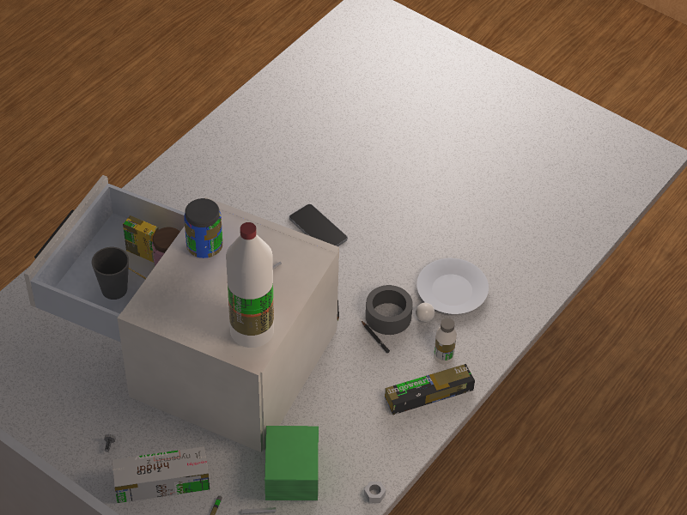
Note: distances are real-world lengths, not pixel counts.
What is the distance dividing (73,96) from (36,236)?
0.58m

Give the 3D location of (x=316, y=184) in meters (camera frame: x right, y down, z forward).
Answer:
(-0.065, -0.178, 3.695)

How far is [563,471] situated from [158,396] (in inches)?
47.76

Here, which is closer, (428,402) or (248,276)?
(248,276)

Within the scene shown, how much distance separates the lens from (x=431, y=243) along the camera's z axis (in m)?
3.58

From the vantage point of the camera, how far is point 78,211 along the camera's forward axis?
3.28 meters

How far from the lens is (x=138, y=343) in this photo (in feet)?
10.19

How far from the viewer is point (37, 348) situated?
336.1 cm

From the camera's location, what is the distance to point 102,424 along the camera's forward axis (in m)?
3.24

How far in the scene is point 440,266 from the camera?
3.52 metres

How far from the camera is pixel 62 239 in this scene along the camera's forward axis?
324.8 centimetres

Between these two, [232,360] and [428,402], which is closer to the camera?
[232,360]

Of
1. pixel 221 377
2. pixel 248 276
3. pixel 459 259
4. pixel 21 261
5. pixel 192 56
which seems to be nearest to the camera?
pixel 248 276

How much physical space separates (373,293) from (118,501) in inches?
29.13

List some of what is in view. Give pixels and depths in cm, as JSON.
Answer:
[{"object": "ball", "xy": [425, 312], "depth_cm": 340.1}, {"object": "box", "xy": [161, 475], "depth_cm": 308.4}]

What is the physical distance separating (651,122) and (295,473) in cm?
215.8

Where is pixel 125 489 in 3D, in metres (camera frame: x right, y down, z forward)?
(-0.439, 0.469, 3.080)

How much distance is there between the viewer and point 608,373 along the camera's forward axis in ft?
13.54
